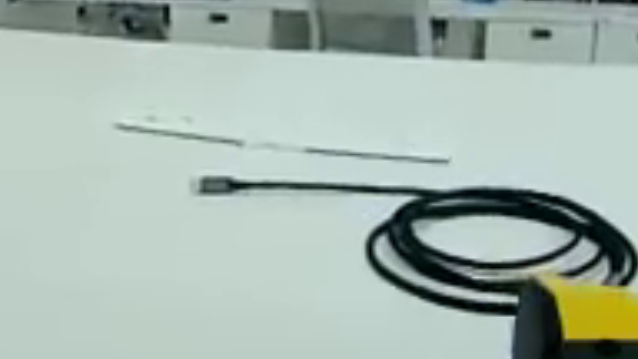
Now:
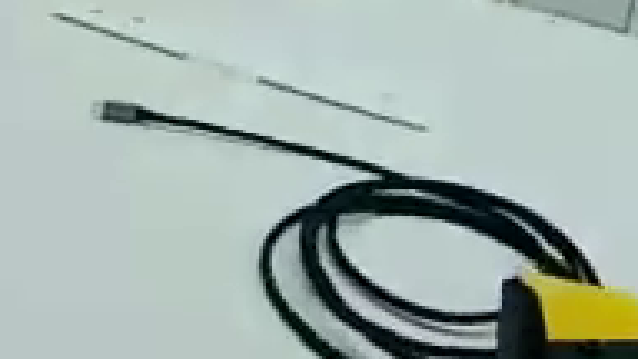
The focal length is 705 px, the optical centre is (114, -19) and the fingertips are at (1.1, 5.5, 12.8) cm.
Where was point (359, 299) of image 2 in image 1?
[461, 268]
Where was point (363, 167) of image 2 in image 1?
[416, 192]
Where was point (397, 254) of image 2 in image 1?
[468, 240]
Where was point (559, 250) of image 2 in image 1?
[592, 217]
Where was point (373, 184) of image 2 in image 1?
[428, 200]
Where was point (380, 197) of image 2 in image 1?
[436, 208]
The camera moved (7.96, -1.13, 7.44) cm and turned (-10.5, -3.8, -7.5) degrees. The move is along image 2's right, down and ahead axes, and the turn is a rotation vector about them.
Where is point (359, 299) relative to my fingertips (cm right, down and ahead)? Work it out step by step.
Match in image 1: (461, 268)
Lens distortion: too large to triangulate
Depth by eye ≈ 23.8 cm
Right of the camera ≈ 9.4 cm
Down from the camera ≈ 12.1 cm
From the fingertips = (right, down, depth) - fingertips = (9.4, 12.1, 23.8) - (1.1, 5.5, 12.8) = (8.3, 6.6, 11.0) cm
Would closing now pinch that exact spot? no
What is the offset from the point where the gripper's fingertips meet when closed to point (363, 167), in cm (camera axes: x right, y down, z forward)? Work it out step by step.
Match in image 1: (416, 192)
Lens distortion: too large to triangulate
Depth by eye ≈ 35.3 cm
Right of the camera ≈ 13.4 cm
Down from the camera ≈ 10.0 cm
From the fingertips = (right, down, depth) - fingertips = (13.4, 10.0, 35.3) - (1.1, 5.5, 12.8) = (12.3, 4.5, 22.5) cm
Would closing now pinch that exact spot? no
